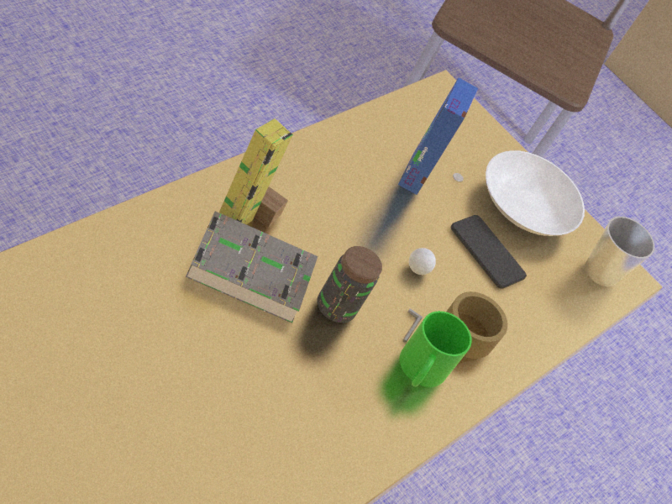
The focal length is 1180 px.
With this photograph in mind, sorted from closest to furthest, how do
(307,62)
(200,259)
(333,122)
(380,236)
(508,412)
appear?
(200,259)
(380,236)
(333,122)
(508,412)
(307,62)

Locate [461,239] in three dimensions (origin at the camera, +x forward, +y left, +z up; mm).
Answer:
(1960, -209, 20)

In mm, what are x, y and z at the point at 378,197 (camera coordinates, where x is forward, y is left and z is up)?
(1959, -71, 90)

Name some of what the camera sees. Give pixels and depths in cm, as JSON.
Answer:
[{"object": "bowl", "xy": [534, 193], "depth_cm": 210.4}, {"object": "mug", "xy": [429, 359], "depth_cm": 168.1}]

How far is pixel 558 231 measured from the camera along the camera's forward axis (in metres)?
2.038

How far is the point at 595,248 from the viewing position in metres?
2.000

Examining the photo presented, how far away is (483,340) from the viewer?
1777 mm

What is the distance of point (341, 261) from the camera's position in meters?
1.696

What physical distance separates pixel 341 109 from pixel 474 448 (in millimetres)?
1078

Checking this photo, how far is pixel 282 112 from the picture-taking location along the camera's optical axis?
3.222m

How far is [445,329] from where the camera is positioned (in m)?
1.758

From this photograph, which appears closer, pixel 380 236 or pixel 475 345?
pixel 475 345

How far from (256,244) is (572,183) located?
25.59 inches

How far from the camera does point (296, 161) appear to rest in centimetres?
194.3

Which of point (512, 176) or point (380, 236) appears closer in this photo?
point (380, 236)

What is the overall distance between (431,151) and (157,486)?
2.432ft

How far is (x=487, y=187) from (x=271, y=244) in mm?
448

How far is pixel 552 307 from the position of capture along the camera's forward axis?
1944mm
